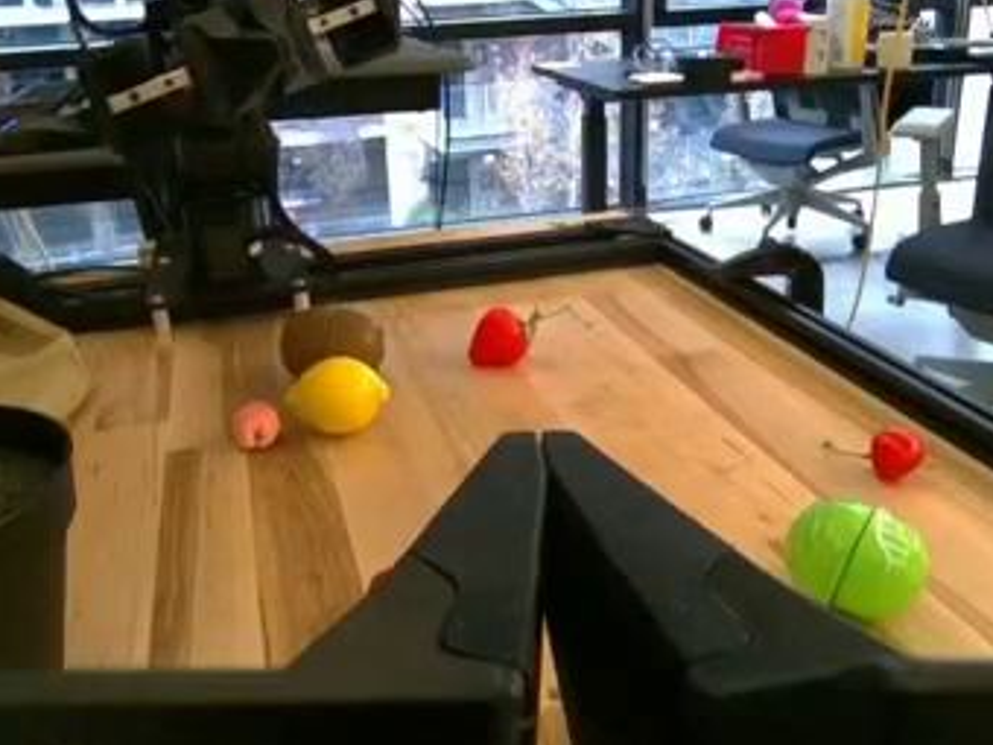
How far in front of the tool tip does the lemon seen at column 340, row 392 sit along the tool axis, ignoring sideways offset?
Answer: roughly 37.0 cm
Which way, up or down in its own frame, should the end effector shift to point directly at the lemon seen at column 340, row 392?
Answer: down
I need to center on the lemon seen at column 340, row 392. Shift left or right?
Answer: left
